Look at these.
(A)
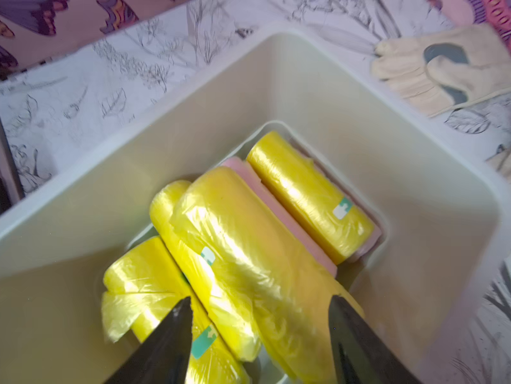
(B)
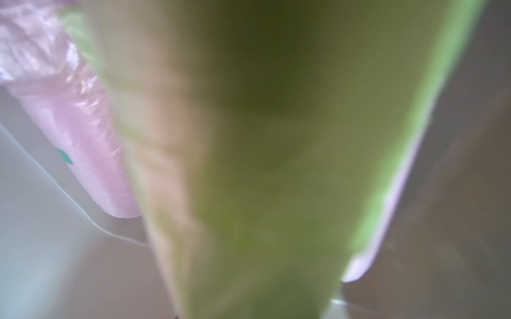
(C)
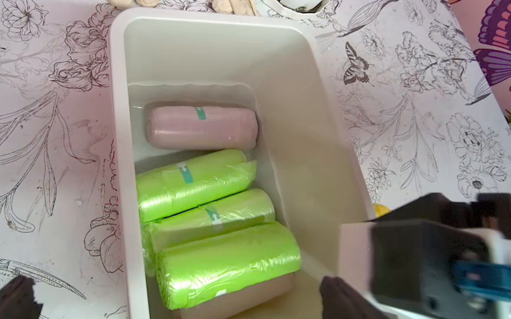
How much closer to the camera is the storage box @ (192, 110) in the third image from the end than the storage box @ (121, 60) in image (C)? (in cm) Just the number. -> 6.0
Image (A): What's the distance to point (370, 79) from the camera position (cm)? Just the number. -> 15.7
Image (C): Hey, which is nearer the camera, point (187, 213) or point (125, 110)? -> point (125, 110)
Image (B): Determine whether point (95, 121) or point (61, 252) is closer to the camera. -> point (95, 121)
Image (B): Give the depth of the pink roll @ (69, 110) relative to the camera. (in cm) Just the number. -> 7.5
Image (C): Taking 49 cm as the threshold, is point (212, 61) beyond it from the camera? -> No
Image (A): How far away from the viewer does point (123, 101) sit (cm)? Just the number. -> 31.7
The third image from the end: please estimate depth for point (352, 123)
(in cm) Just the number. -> 19.0
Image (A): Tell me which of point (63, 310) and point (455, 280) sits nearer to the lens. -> point (455, 280)
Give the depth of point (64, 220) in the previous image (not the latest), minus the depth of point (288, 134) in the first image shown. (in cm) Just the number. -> -10.8
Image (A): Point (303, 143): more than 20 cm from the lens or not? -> Yes
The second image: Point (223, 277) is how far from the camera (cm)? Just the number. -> 7.9
